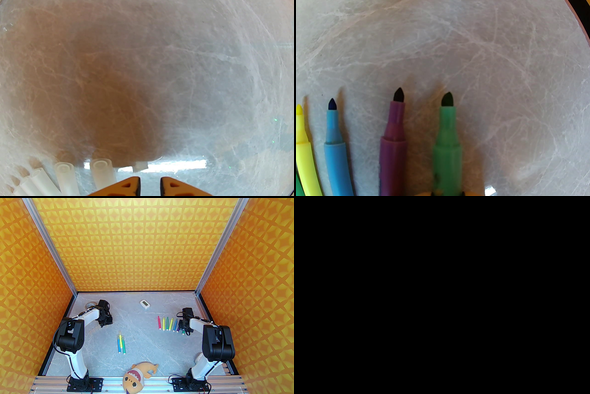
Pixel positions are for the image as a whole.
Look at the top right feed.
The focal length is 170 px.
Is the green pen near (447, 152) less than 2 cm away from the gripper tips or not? no
